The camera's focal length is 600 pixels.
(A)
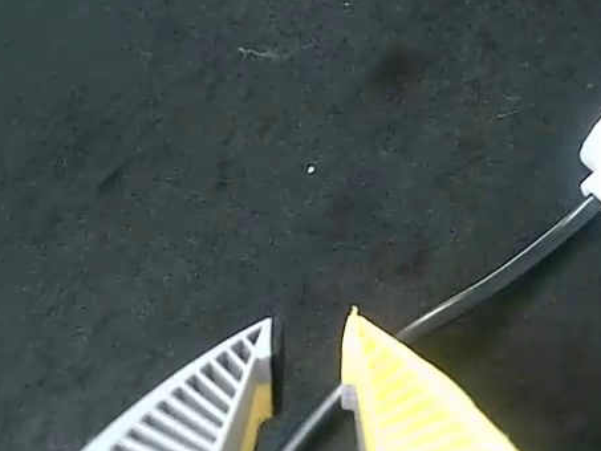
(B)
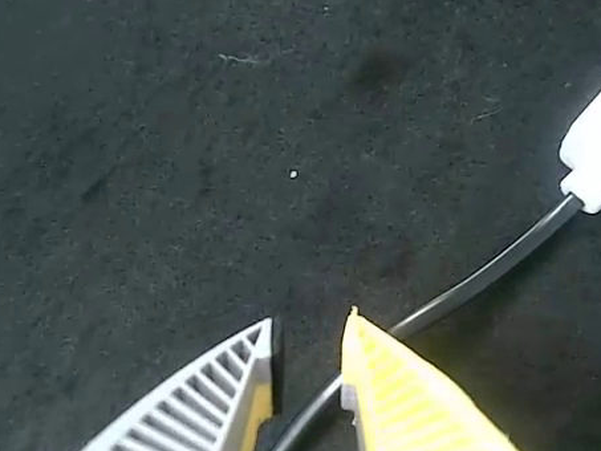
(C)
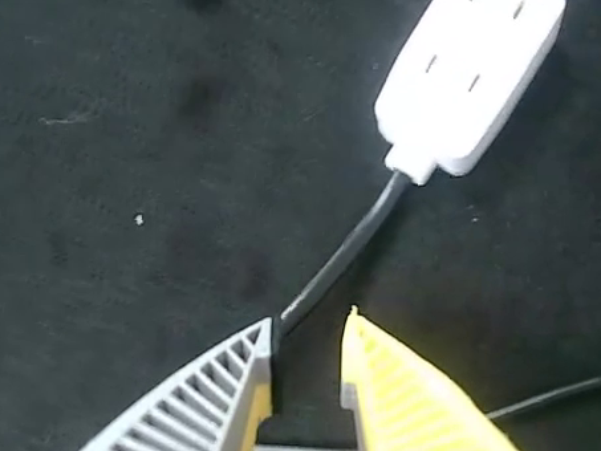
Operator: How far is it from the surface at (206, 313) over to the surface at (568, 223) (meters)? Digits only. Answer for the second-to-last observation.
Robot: 0.106
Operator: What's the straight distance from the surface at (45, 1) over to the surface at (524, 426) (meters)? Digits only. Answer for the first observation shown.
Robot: 0.214
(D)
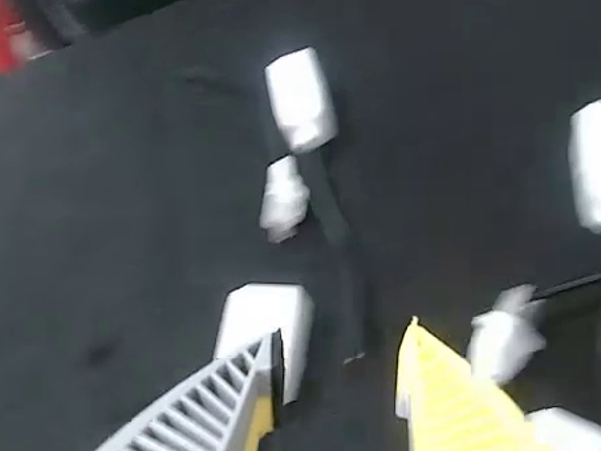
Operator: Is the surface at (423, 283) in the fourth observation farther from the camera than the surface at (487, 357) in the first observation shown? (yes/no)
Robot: yes
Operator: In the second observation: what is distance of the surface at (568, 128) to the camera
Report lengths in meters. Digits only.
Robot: 0.174
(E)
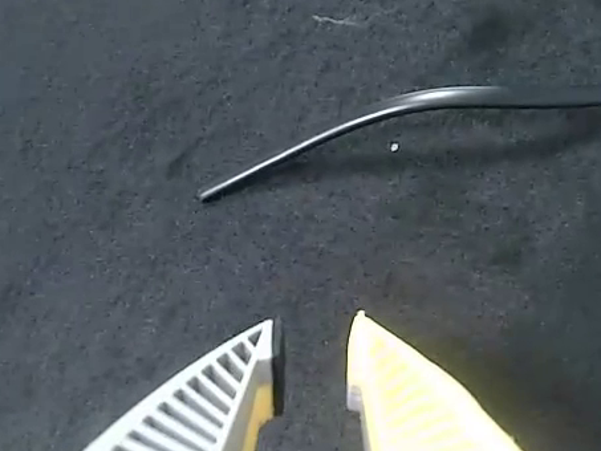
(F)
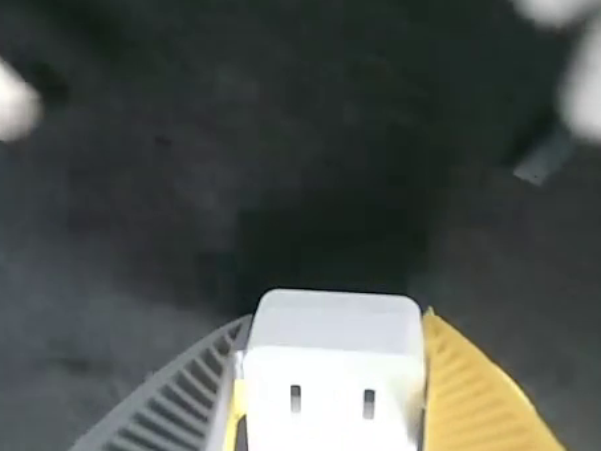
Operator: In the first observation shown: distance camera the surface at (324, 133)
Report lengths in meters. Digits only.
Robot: 0.188
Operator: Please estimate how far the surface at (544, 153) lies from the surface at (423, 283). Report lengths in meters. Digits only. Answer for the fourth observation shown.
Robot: 0.089
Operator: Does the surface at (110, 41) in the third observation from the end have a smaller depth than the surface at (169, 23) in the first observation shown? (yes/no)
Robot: no
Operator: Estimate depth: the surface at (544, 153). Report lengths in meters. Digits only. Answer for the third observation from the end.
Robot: 0.292
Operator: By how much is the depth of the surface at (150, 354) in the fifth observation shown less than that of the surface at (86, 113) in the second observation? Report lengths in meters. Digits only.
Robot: 0.037
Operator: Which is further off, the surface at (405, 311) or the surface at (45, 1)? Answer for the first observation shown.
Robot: surface at (45, 1)
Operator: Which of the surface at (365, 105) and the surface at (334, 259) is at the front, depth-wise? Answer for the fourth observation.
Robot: surface at (334, 259)
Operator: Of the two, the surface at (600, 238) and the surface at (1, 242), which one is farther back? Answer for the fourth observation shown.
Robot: surface at (1, 242)
